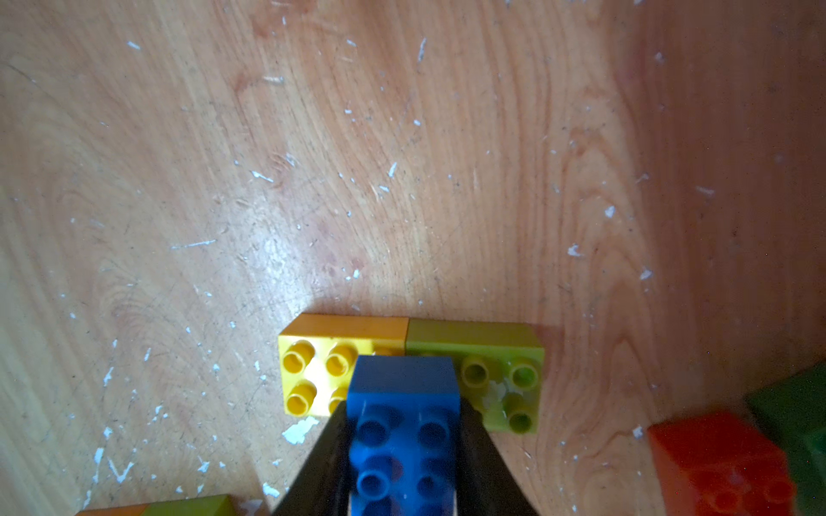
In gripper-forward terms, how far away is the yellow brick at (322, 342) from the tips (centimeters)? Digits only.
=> 2
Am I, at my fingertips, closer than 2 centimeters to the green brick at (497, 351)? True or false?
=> false
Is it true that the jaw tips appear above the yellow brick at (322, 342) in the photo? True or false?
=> false
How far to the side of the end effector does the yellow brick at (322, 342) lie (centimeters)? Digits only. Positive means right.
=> -3
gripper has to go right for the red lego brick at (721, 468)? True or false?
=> true
